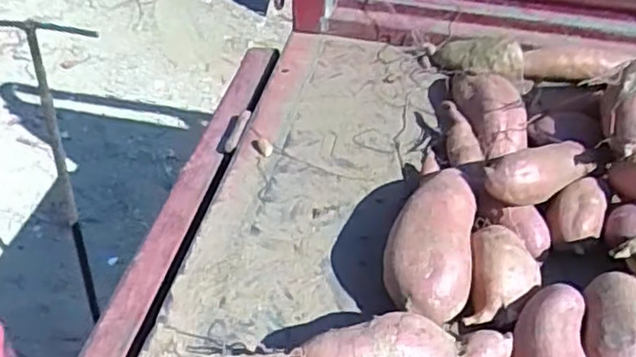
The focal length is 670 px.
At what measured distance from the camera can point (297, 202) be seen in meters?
0.635

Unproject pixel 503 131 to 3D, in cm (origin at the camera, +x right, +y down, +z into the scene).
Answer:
(17.8, -4.5, 64.4)

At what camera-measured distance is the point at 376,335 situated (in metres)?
0.471

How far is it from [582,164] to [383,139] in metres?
0.197

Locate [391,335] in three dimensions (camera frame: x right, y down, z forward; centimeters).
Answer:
(5.1, 11.0, 47.0)

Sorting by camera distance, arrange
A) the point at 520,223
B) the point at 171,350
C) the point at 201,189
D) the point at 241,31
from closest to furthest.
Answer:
1. the point at 171,350
2. the point at 520,223
3. the point at 201,189
4. the point at 241,31

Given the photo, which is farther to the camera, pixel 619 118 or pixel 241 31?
pixel 241 31

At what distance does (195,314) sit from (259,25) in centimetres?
176.8

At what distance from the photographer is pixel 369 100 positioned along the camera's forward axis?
74.5 centimetres

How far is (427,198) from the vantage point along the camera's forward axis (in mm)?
553

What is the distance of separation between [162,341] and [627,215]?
0.402 metres

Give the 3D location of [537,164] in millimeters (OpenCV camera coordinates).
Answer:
(180, -12, 553)

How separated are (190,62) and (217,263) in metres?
1.545

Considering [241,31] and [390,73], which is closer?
[390,73]

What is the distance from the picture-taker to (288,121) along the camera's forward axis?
0.722m

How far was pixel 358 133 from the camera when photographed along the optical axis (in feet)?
2.323

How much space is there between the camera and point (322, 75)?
78.4 cm

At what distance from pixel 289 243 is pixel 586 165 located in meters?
0.279

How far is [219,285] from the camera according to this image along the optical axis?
1.874 ft

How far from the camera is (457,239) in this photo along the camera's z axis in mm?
523

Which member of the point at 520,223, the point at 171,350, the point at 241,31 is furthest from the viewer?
the point at 241,31

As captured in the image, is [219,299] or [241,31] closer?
[219,299]

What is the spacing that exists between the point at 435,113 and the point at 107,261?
0.986 metres
